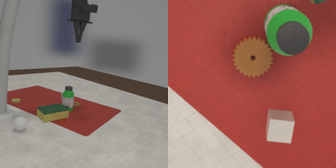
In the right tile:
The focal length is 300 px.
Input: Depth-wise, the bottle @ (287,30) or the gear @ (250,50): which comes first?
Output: Looking at the bottle @ (287,30) and the gear @ (250,50), the camera sits closer to the bottle.
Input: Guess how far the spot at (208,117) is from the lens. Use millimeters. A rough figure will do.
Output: The estimated depth of the spot at (208,117) from the camera is 408 mm.
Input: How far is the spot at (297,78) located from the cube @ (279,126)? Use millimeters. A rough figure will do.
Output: The distance from the spot at (297,78) to the cube @ (279,126) is 66 mm.
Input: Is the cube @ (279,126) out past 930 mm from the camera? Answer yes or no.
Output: No.
